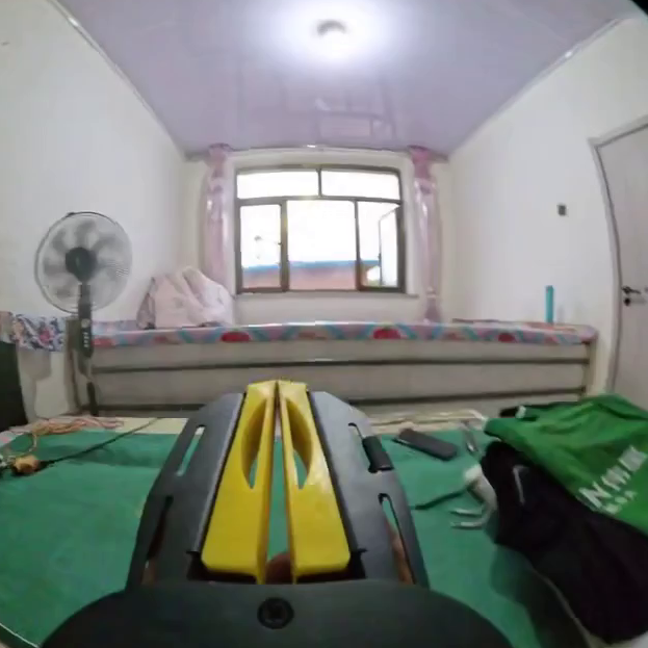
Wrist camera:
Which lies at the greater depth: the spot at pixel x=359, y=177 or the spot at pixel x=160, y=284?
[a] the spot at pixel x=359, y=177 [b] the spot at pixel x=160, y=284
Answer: a
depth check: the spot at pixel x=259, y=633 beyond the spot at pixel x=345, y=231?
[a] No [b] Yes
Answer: a
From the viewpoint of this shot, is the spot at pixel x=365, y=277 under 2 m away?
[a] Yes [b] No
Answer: b
